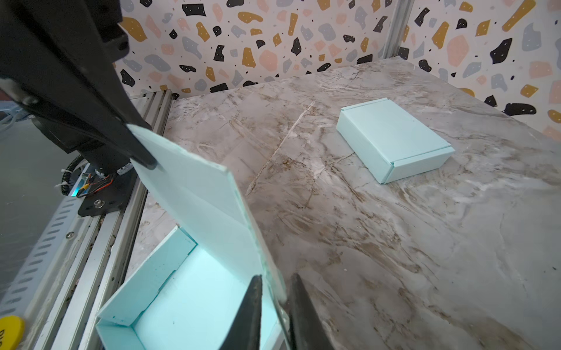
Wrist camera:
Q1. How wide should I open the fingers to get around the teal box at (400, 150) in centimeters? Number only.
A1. 15.4

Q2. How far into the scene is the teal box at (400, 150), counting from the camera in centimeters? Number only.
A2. 29.3

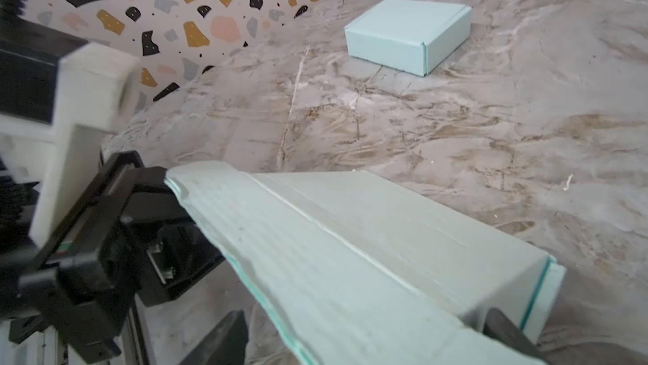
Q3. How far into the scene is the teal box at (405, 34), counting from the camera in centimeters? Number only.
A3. 39.5

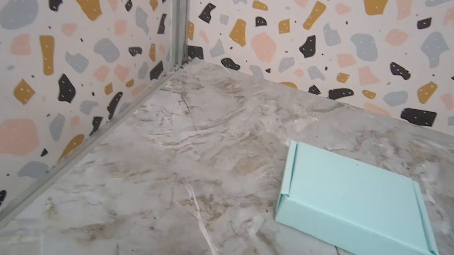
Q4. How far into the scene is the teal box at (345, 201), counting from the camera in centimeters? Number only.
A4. 28.8

